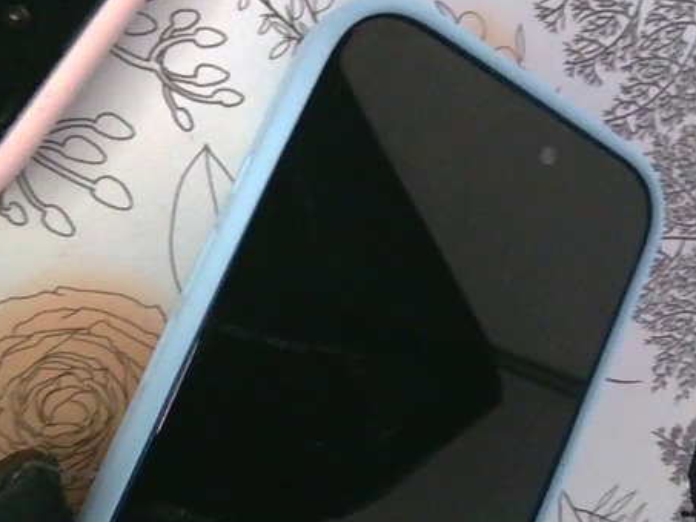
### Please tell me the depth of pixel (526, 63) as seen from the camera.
About 0.122 meters.

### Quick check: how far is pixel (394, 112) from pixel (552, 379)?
About 0.058 meters.

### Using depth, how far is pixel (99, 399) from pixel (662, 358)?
About 0.115 meters.

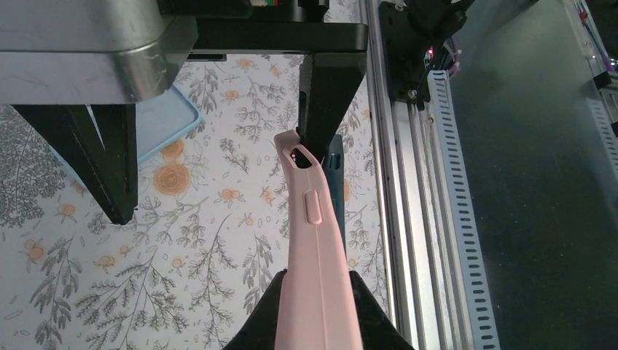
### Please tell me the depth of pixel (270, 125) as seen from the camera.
About 0.424 meters.

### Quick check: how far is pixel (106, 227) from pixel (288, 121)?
About 0.249 meters.

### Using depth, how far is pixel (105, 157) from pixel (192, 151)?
About 0.256 meters.

